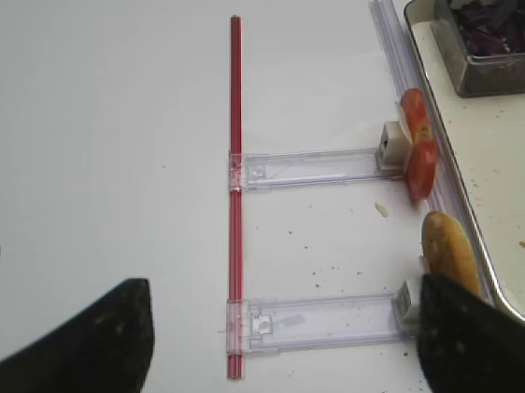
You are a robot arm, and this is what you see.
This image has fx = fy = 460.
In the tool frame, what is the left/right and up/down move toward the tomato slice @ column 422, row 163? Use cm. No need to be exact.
10 right and 3 down
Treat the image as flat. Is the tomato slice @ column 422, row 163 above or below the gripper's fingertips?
above
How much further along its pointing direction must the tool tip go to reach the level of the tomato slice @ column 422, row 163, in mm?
224
